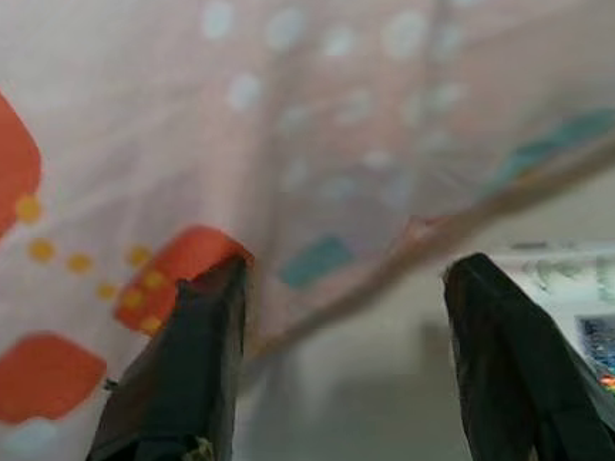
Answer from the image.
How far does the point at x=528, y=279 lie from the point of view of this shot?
It's roughly 190 millimeters from the lens.
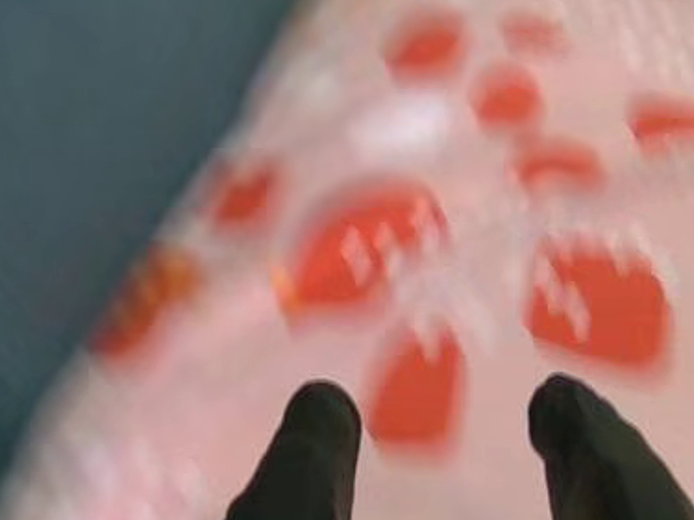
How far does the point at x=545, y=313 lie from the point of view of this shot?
It's roughly 305 millimeters from the lens.
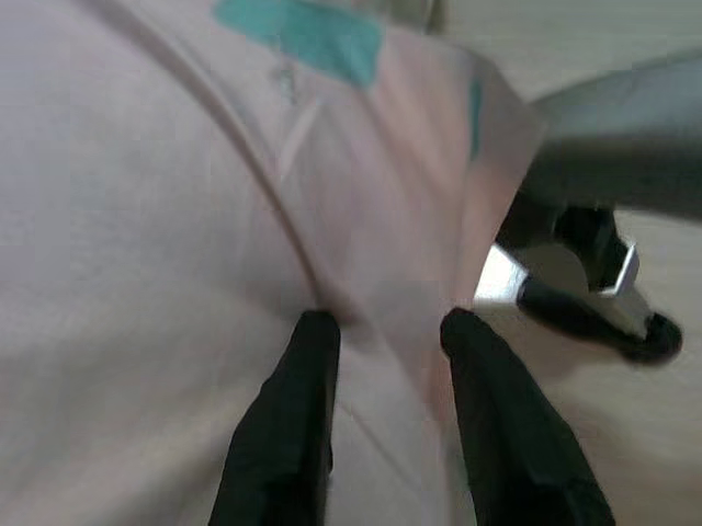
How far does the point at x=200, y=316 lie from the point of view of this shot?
It's roughly 86 millimeters from the lens.
